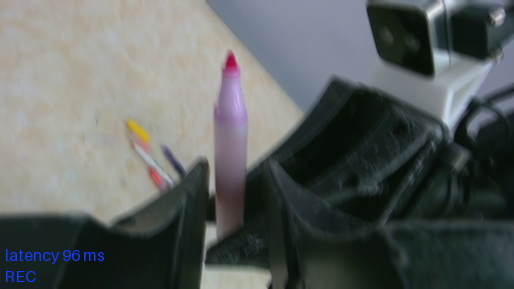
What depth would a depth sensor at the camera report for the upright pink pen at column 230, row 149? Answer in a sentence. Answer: I'd estimate 12.3cm.
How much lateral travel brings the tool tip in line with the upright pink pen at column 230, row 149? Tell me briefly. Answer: 0.2cm to the left, more or less.
